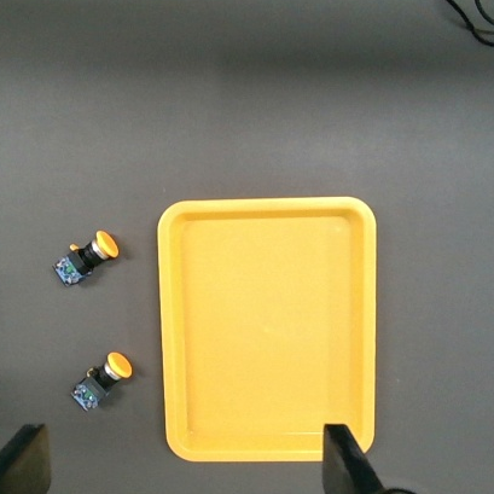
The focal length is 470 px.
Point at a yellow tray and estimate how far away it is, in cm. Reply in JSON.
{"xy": [267, 280], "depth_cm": 60.4}
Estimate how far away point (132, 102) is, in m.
0.595
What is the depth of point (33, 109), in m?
0.604
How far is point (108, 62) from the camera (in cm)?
59.2
